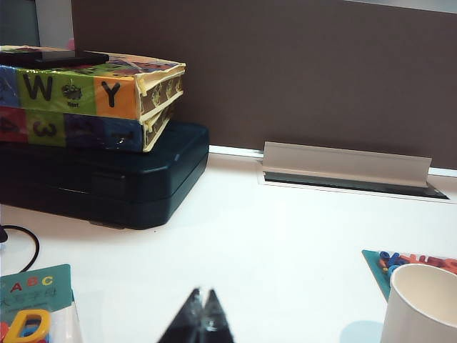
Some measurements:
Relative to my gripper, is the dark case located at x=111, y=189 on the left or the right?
left

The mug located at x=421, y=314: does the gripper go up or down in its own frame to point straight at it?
down

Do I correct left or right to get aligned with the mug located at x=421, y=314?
right

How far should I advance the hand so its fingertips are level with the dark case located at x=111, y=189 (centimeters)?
29.4 centimeters

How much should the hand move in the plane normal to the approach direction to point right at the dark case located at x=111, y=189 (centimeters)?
15.4 centimeters to the left; 14.5 centimeters down

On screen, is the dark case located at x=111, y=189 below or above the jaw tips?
above

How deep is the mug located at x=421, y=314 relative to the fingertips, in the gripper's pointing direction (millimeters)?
93 millimeters

